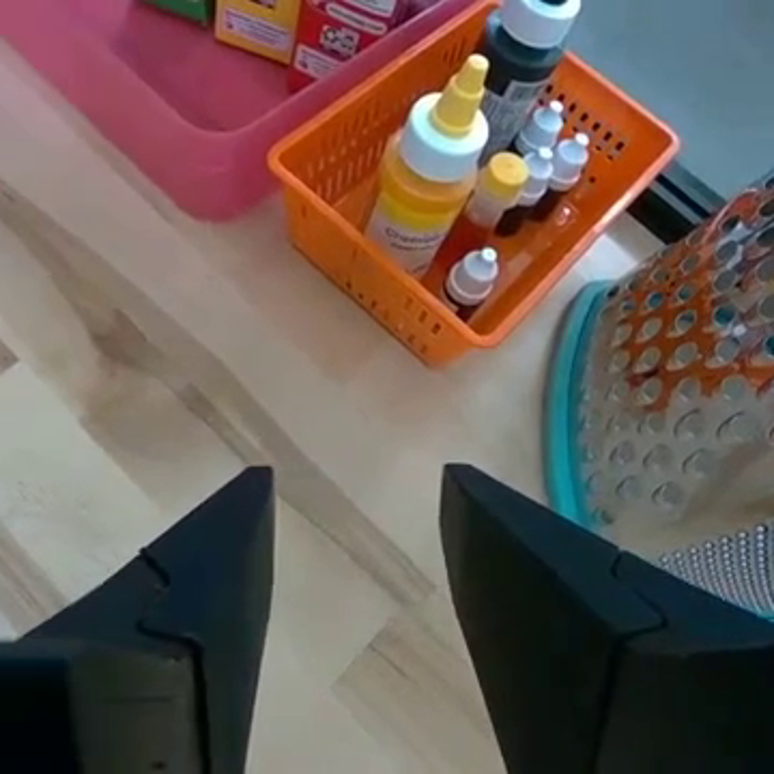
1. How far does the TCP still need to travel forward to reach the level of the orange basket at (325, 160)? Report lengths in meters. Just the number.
0.214
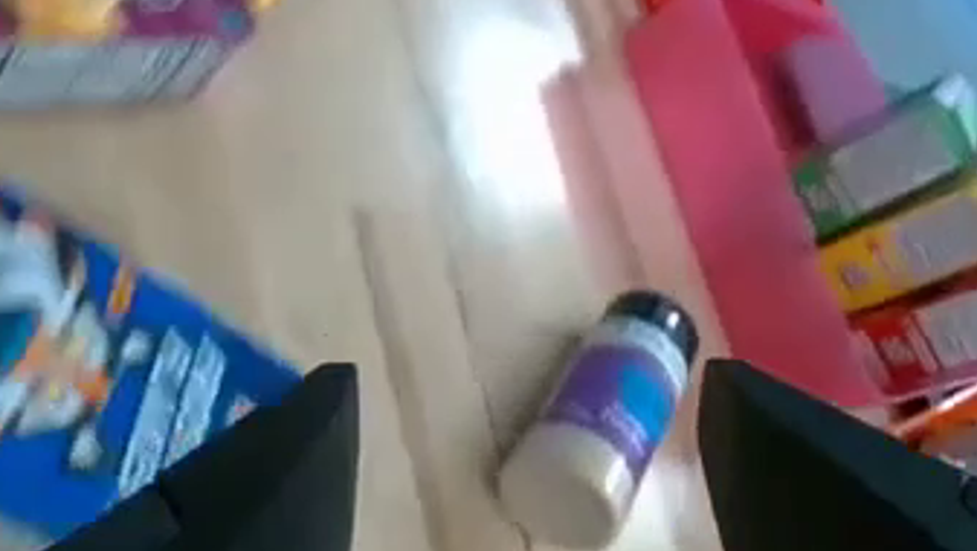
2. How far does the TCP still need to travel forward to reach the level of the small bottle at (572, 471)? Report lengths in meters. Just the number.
0.185
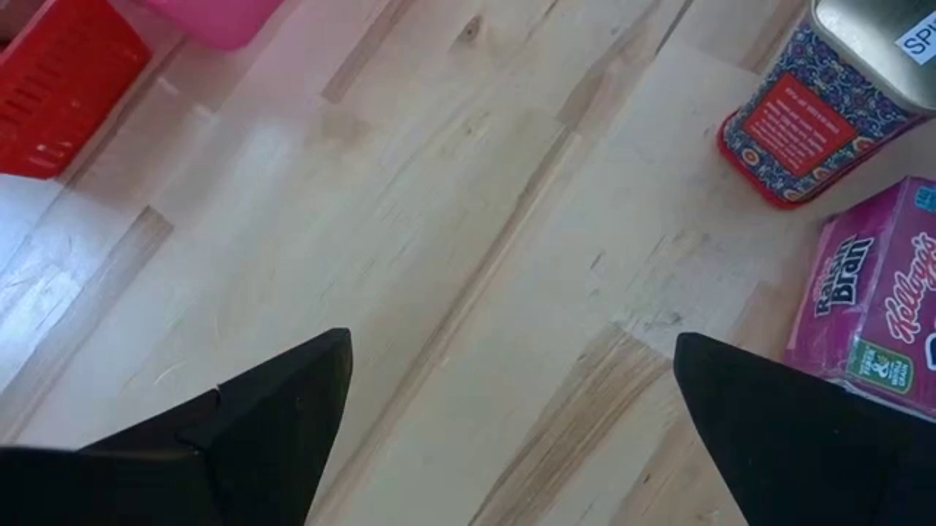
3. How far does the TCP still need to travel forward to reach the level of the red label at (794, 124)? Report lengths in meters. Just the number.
0.068
